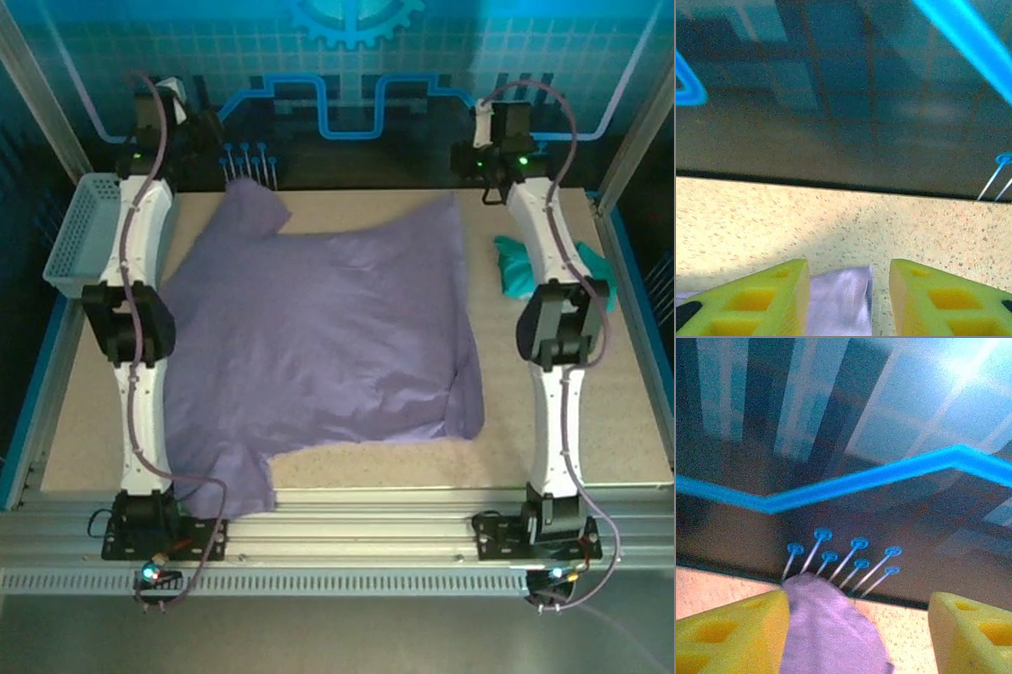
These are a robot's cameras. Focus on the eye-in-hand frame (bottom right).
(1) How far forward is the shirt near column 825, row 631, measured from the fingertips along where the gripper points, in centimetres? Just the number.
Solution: 12.9
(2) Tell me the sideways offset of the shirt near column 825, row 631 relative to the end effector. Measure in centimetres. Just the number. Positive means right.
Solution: -3.4
